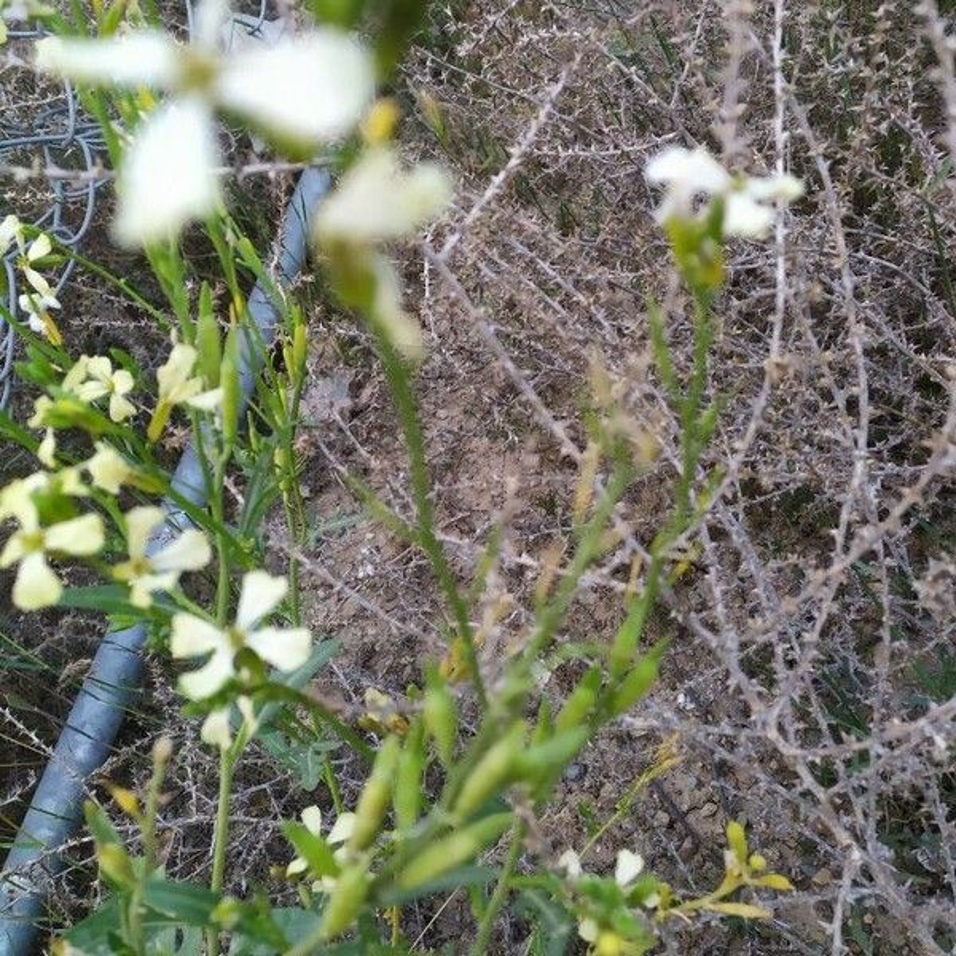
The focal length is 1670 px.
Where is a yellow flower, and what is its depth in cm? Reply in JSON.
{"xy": [238, 638], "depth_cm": 22.0}
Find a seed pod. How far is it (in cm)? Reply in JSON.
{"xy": [230, 387], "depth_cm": 26.0}
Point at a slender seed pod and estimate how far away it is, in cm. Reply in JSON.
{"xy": [375, 795], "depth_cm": 19.7}
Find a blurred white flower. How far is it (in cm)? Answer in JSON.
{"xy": [720, 184], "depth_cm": 20.2}
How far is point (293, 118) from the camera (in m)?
0.163
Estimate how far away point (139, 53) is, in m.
0.178
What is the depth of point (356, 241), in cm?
16.6
